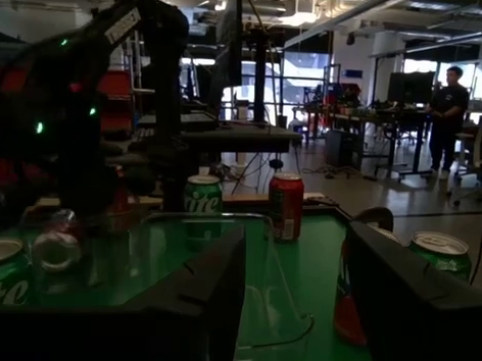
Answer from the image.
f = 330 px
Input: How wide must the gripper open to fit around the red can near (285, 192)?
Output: Around 55 mm.
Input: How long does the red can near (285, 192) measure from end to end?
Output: Around 128 mm.
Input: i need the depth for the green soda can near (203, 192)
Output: Around 550 mm.
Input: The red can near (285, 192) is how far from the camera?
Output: Around 604 mm.
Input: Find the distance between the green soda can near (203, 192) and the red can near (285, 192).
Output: Around 149 mm.
